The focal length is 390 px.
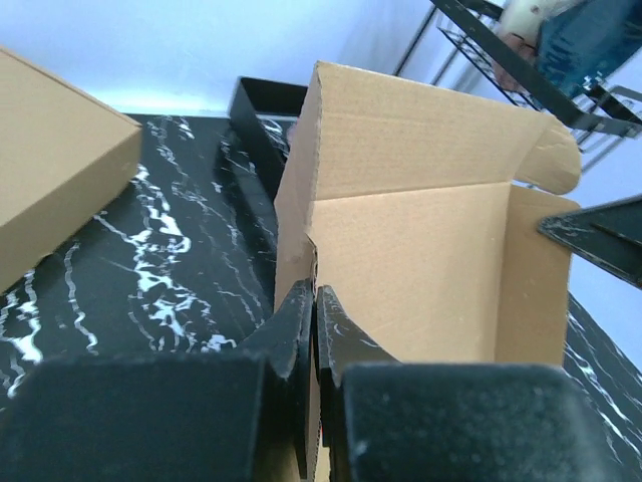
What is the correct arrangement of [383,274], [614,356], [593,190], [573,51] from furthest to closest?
[593,190], [614,356], [573,51], [383,274]

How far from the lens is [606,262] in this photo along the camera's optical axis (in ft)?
0.899

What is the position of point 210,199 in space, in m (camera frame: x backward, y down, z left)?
(-0.442, -0.051, 0.127)

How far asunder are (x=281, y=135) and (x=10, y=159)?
333mm

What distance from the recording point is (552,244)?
311 millimetres

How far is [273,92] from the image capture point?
524 millimetres

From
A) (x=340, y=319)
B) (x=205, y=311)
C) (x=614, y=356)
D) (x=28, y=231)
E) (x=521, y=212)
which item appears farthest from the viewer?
(x=614, y=356)

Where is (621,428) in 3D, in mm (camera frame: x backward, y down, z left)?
(-484, 229, -374)

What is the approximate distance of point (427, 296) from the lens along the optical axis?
0.930ft

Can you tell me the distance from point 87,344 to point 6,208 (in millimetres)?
113

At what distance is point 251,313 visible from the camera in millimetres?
371

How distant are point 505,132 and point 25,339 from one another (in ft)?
1.227

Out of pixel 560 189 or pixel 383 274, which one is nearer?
pixel 383 274

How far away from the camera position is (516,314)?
1.111 ft

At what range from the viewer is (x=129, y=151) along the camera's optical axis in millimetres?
380

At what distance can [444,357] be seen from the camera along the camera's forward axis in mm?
313

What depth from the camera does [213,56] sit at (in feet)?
1.634

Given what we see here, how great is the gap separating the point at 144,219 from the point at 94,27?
215 mm

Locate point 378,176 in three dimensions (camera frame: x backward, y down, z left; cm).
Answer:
(-22.5, -3.9, -3.2)

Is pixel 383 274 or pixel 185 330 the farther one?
pixel 185 330

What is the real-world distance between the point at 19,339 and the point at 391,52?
628 millimetres

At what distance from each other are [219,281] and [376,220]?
20.1cm
